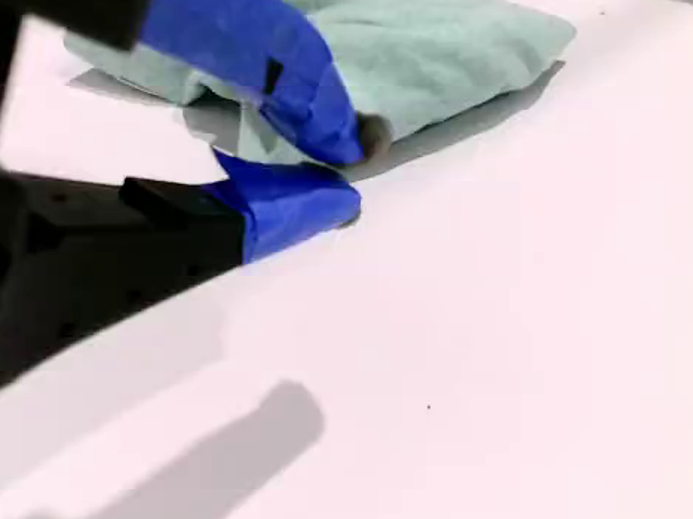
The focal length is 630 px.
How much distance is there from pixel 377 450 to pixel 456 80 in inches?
5.36

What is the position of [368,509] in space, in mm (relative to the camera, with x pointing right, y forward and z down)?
(5, 131, 54)

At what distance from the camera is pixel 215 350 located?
162 millimetres

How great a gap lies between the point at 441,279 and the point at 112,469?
89 mm

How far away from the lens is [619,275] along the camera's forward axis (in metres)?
0.169

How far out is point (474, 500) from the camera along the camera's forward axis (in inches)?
5.14

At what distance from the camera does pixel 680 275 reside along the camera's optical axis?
0.168 m

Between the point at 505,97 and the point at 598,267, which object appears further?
the point at 505,97

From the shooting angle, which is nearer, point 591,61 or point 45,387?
point 45,387

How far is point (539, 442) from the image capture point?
138 mm

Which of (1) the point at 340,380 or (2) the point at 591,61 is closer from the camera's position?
(1) the point at 340,380

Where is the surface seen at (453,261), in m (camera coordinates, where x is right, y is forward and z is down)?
(0.030, 0.177, 0.001)

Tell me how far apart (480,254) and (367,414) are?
0.200 feet

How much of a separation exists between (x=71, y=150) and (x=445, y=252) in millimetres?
136

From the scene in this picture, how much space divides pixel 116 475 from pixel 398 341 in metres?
0.066

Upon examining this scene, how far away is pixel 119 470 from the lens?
0.143 m

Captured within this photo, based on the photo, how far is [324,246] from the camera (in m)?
0.186

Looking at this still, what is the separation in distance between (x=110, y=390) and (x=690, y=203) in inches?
6.67

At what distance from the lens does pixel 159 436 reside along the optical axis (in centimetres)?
14.7

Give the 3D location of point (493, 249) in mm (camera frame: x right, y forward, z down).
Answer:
(42, 180, -3)

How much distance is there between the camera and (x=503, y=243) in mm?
181
